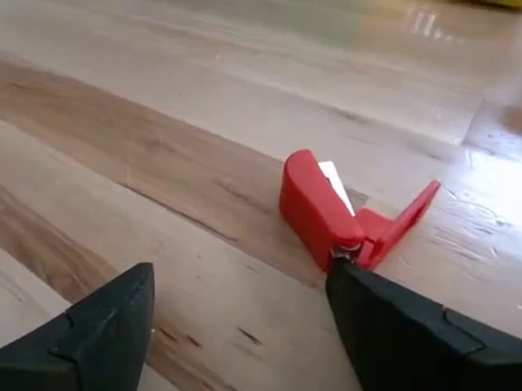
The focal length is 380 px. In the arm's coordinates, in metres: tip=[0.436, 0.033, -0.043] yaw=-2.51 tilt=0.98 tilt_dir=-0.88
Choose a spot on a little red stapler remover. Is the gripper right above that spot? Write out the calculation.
Little red stapler remover: pixel (335, 214)
Spot straight below the gripper: (249, 277)
Offset right in the image ≈ 0.023 m
Offset up in the image ≈ 0.010 m
Image right, in the arm's axes = (cos(yaw), sin(yaw)) = (cos(-2.51), sin(-2.51)) = (-0.807, -0.590)
Image up, in the arm's axes = (-sin(yaw), cos(yaw)) = (0.590, -0.807)
Move = offset right × image right + offset up × image up = 0.023 × (-0.807, -0.590) + 0.010 × (0.590, -0.807) = (-0.013, -0.022) m
New position = tip + move = (0.436, 0.033) + (-0.013, -0.022) = (0.423, 0.011) m
Length of the move = √((-0.013)² + (-0.022)²) = 0.026 m
Lined up (within 0.02 m)? 0.026 ≥ 0.02, so no
